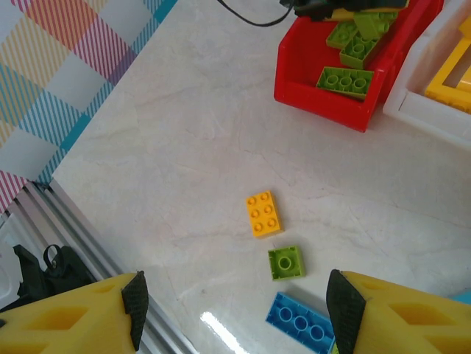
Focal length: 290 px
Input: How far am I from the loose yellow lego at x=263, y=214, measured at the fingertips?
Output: 23.9 cm
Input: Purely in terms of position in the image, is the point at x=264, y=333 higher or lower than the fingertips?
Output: lower
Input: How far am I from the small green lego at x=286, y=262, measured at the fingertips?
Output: 22.6 cm
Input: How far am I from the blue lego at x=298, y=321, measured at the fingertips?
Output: 22.1 cm
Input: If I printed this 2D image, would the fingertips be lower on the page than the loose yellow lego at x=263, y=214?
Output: yes
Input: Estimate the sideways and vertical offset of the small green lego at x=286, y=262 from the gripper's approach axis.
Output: 5.5 cm to the right / 14.2 cm down
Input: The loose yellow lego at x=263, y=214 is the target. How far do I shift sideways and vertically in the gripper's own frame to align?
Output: 3.3 cm to the right / 11.0 cm down
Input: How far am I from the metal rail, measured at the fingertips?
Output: 43.6 cm
